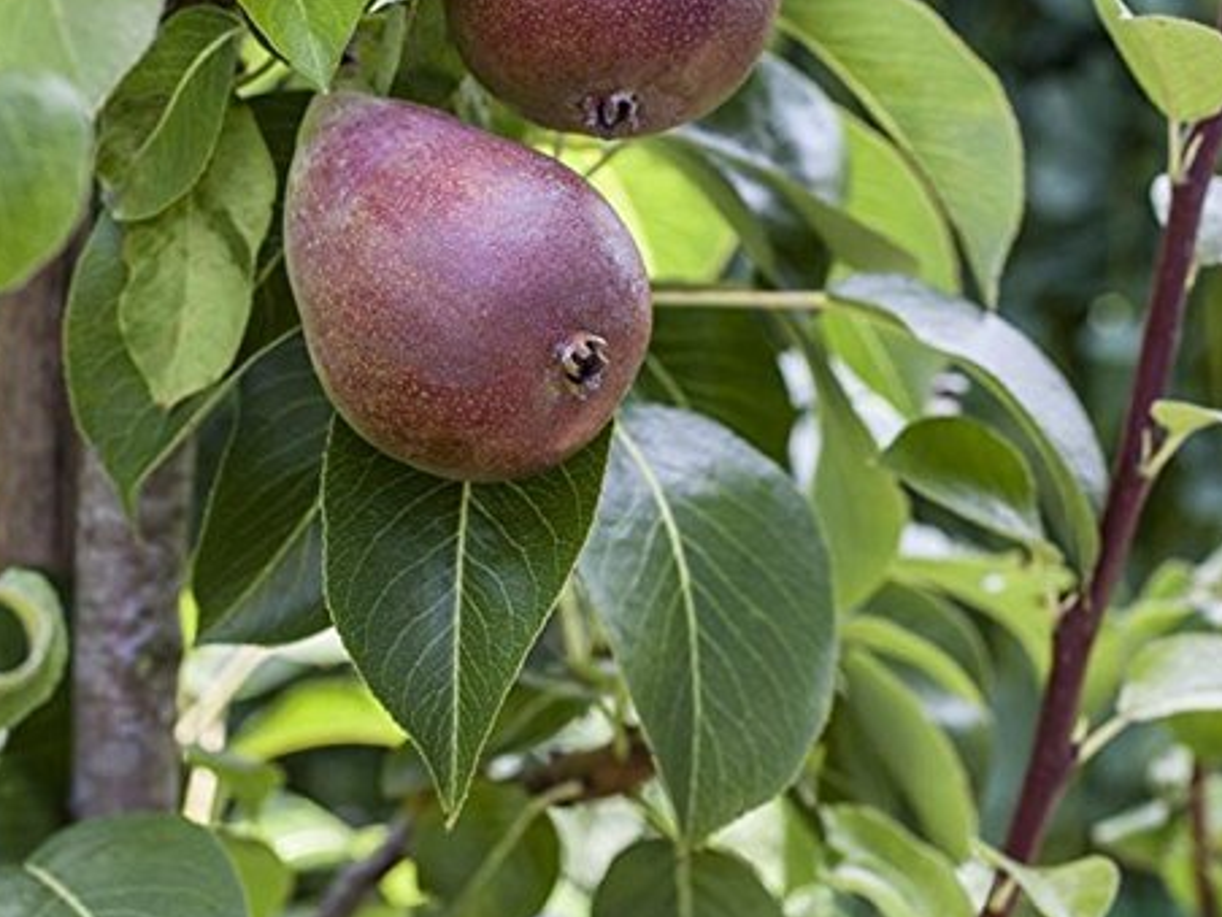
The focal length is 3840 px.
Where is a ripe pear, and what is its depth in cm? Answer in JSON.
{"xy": [458, 290], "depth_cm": 67.2}
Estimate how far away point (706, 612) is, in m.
0.81
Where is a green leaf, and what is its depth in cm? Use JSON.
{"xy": [715, 612], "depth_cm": 80.7}
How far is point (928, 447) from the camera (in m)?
0.88
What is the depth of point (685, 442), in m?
0.83
